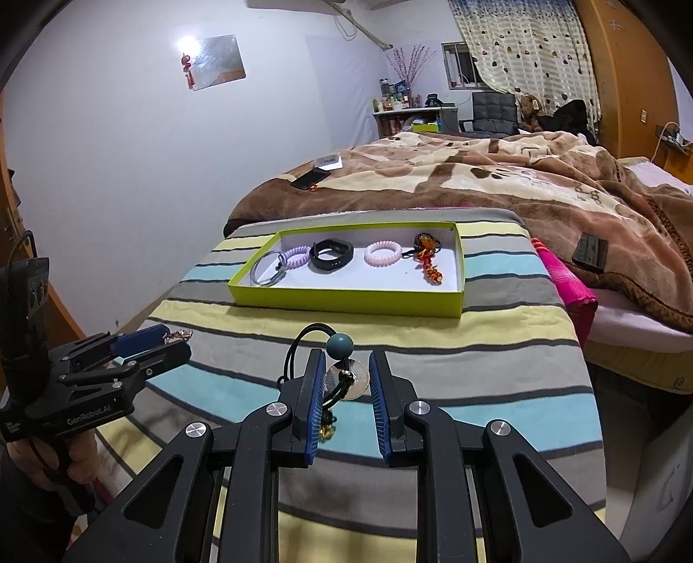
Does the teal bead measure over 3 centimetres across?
No
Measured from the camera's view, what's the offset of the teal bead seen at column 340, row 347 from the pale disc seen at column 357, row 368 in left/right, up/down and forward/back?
0.8 centimetres to the left; 1.0 centimetres up; 0.4 centimetres forward
